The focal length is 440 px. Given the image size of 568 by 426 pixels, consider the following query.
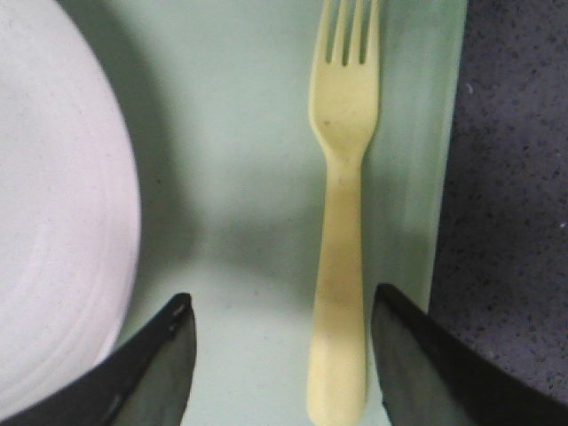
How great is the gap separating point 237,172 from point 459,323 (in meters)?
0.10

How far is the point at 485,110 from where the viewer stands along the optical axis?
0.16 meters

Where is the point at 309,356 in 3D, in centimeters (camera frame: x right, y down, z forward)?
(1.1, 5.9, 16.8)

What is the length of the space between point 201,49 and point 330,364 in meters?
0.12

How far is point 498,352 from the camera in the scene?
0.557 feet

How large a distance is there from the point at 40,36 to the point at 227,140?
68 millimetres

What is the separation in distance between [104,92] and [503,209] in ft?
0.48

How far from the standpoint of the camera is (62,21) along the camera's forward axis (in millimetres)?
131

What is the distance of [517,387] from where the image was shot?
0.07m

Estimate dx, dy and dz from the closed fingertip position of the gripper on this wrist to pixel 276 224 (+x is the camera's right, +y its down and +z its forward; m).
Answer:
(-0.005, -0.024, 0.047)

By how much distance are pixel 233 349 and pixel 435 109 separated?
0.12m

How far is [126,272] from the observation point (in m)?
0.14

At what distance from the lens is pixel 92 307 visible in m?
0.15

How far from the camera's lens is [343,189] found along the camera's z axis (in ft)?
0.51

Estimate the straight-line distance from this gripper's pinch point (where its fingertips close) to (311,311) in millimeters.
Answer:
52

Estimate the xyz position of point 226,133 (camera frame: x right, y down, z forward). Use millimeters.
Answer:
(-20, -26, 161)

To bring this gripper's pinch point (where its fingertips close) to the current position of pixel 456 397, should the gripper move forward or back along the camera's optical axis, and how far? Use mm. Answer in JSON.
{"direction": "back", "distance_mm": 50}

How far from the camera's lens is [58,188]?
0.515 feet

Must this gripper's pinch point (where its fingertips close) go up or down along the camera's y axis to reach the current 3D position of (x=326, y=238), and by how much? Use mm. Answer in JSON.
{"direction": "up", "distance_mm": 19}

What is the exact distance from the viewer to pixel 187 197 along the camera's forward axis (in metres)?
0.16

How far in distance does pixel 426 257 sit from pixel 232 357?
8.2 cm

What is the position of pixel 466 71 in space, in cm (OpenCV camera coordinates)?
(6.8, -4.8, 16.2)
